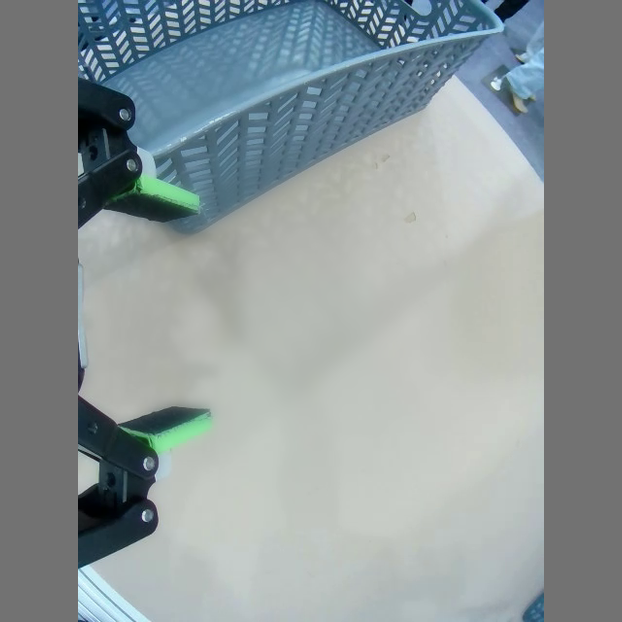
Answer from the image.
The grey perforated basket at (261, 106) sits 146 millimeters from the camera.
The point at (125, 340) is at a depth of 232 millimeters.
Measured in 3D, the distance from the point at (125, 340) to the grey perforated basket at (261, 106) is 185 millimeters.
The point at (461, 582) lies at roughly 247 millimeters from the camera.
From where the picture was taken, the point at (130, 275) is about 239 millimeters away.
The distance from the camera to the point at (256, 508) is 232 millimeters.
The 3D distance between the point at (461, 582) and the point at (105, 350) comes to 384 millimeters.
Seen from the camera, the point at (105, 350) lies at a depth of 228 millimeters.
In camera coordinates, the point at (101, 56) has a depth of 220 millimeters.
